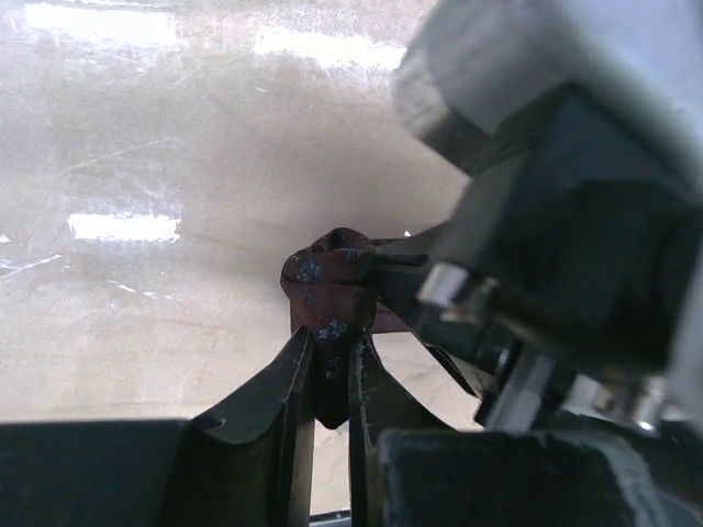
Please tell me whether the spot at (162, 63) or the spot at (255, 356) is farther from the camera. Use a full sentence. In this photo, of the spot at (162, 63) and the spot at (255, 356), the more distant one is the spot at (255, 356).
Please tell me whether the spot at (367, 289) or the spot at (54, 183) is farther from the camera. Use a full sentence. In this photo, of the spot at (367, 289) and the spot at (54, 183), the more distant one is the spot at (54, 183).
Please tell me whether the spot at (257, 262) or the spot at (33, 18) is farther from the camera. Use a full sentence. In this photo, of the spot at (257, 262) and the spot at (33, 18), the more distant one is the spot at (257, 262).
